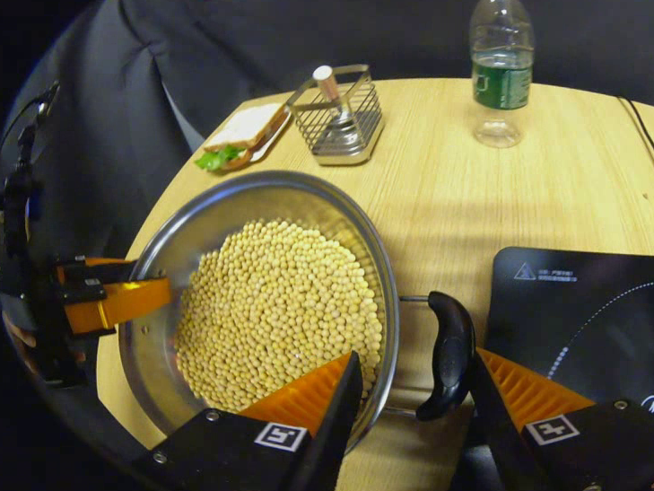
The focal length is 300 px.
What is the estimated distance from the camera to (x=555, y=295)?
126mm

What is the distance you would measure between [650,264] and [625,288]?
36mm

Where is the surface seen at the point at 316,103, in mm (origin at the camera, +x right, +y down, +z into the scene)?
(-20, -162, 262)

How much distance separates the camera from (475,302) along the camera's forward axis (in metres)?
0.181

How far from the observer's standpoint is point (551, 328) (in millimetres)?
118

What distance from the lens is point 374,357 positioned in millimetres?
163

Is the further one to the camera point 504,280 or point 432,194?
point 432,194

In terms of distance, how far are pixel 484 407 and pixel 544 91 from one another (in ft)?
1.532

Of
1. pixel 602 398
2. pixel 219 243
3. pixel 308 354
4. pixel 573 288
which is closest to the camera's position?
pixel 602 398

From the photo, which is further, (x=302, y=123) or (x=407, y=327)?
(x=302, y=123)

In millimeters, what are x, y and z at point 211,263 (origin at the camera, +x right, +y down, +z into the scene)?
(-111, 20, 255)

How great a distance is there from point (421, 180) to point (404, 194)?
2.5cm

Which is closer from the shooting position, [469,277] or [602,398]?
[602,398]

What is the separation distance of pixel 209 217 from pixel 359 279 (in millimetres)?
148

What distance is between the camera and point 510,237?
196 mm

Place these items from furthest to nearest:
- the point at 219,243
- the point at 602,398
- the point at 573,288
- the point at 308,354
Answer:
the point at 219,243 → the point at 308,354 → the point at 573,288 → the point at 602,398

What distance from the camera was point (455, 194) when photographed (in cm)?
24.1

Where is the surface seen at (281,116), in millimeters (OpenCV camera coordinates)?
(-82, -219, 397)

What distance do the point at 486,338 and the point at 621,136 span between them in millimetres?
352

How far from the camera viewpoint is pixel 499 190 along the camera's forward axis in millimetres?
223

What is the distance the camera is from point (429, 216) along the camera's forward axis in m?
0.238

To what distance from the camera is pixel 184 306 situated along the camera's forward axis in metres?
0.244

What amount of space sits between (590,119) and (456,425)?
1.399ft
